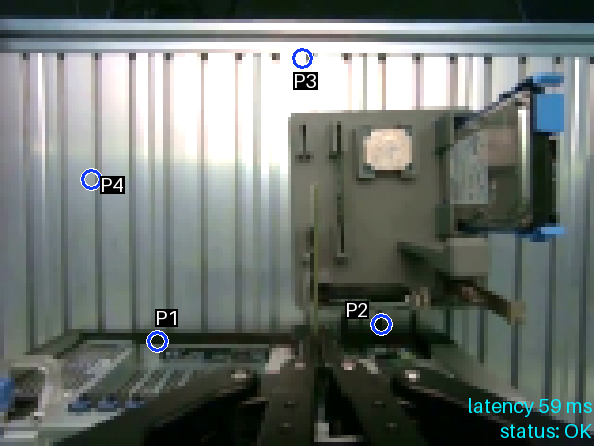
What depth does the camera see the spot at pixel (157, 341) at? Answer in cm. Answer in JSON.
{"estimate_cm": 39.6}

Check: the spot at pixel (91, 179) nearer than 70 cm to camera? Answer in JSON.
{"estimate": true}

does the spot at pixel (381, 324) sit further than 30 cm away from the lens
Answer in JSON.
{"estimate": true}

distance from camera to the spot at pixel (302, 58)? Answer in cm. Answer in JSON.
{"estimate_cm": 40.6}

